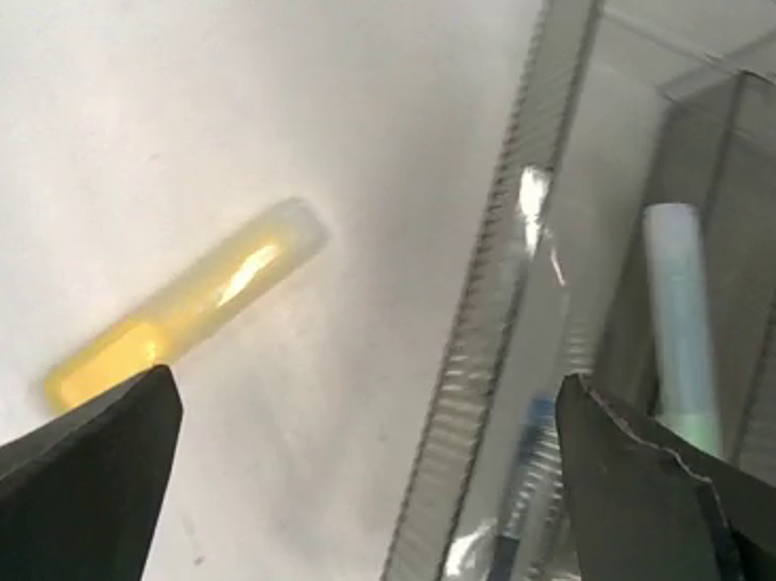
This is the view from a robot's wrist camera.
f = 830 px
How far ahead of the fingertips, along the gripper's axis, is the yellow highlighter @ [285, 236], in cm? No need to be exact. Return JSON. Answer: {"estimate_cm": 14}
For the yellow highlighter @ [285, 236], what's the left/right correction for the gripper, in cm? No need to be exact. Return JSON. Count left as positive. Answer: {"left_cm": 4}
